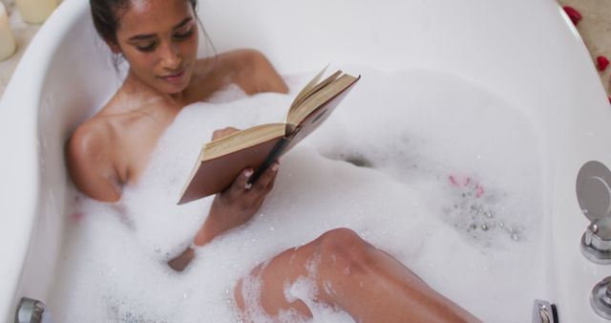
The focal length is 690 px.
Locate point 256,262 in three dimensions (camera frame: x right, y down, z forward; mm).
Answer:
(-87, 178, 1224)

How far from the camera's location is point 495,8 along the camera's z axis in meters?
1.51

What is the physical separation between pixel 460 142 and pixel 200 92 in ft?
1.84

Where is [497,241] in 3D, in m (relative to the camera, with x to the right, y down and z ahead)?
(0.35, 0.15, 1.28)

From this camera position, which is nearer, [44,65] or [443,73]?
[44,65]

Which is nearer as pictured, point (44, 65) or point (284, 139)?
point (284, 139)

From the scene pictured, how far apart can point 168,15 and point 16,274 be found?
0.50 m

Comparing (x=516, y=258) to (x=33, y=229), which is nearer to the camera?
(x=33, y=229)

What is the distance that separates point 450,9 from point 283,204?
2.07 feet

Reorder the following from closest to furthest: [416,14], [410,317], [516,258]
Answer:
[410,317]
[516,258]
[416,14]

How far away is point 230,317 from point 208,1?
0.74 metres

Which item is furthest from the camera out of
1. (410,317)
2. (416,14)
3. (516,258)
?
(416,14)

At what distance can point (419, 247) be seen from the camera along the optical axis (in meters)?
1.25

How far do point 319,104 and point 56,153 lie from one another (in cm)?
52

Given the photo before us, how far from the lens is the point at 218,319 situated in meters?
1.16

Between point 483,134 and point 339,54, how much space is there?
16.6 inches

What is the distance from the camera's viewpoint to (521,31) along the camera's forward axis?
57.4 inches

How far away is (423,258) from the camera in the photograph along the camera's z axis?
4.05 ft

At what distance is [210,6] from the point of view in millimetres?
1557

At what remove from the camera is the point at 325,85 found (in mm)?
1014

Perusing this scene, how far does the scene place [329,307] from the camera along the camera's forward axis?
105cm

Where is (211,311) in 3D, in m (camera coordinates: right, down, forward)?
(-0.16, 0.25, 1.17)

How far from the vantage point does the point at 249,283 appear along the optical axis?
45.2 inches
